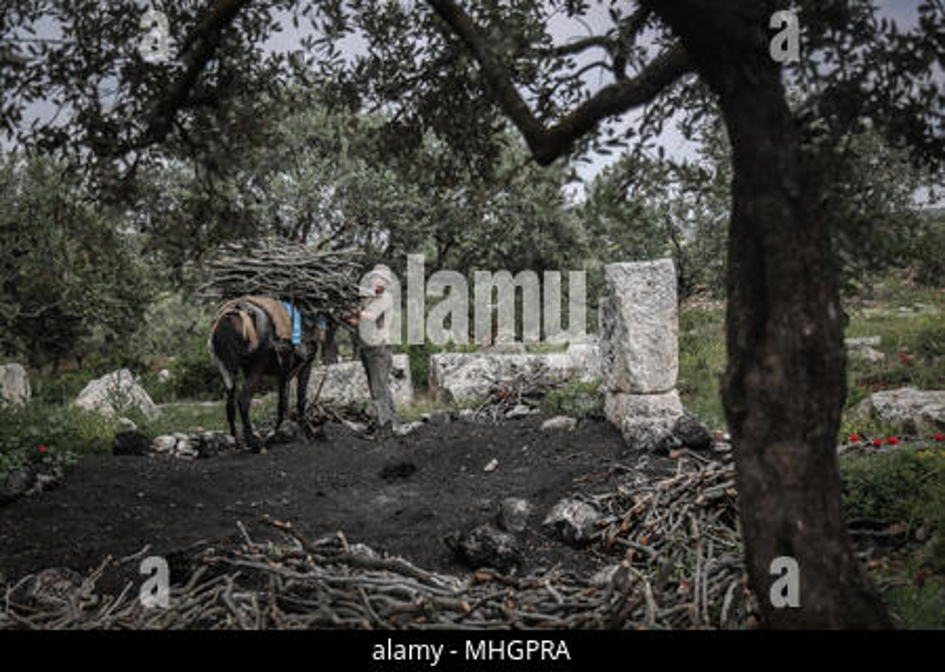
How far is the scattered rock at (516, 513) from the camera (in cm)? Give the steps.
Opposite edges: (514, 497), (514, 534)
Actual span ~ 26.8 cm
Span in the image = 534 - 497 = 37 px
Focal length ~ 640 px
Depth = focal length * actual span / span in the image = 640 * 26.8 / 37 = 463.6 cm
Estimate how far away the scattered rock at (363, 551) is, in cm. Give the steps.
Opposite edges: (348, 546), (380, 555)
Actual span ~ 19.4 cm
Span in the image = sqrt((380 - 348)**2 + (555 - 546)**2) = 33 px
Depth = focal length * actual span / span in the image = 640 * 19.4 / 33 = 376.2 cm
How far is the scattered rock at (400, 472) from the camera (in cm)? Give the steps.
Opposite edges: (379, 474), (417, 467)
Actual span ~ 40.5 cm
Span in the image = sqrt((417 - 379)**2 + (474 - 467)**2) = 39 px
Depth = focal length * actual span / span in the image = 640 * 40.5 / 39 = 664.6 cm
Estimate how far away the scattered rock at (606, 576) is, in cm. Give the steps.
Opposite edges: (590, 578), (624, 578)
Actual span ~ 18.5 cm
Span in the image = 624 - 590 = 34 px
Depth = focal length * actual span / span in the image = 640 * 18.5 / 34 = 348.2 cm
